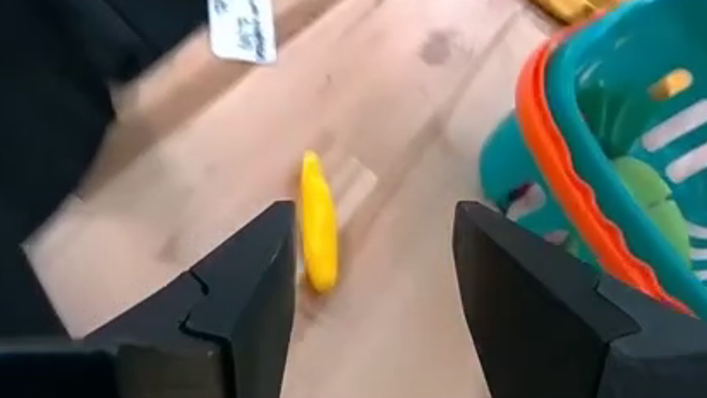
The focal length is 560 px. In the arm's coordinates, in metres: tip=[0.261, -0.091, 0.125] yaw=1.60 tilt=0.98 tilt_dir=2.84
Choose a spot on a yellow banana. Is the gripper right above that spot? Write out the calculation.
Yellow banana: pixel (318, 223)
Going straight down, the gripper lands at: (208, 354)
Offset right in the picture ~ 0.040 m
Offset up in the picture ~ 0.057 m
Picture right, in the arm's axes = (cos(yaw), sin(yaw)) = (cos(1.60), sin(1.60)) = (-0.029, 1.000)
Picture up, in the arm's axes = (-sin(yaw), cos(yaw)) = (-1.000, -0.029)
Move = offset right * picture right + offset up * picture up = 0.040 * (-0.029, 1.000) + 0.057 * (-1.000, -0.029) = (-0.058, 0.038) m
New position = tip + move = (0.261, -0.091) + (-0.058, 0.038) = (0.203, -0.053) m
Length of the move = sqrt((-0.058)**2 + 0.038**2) = 0.069 m
Lined up (within 0.02 m)? 0.069 >= 0.02, so no
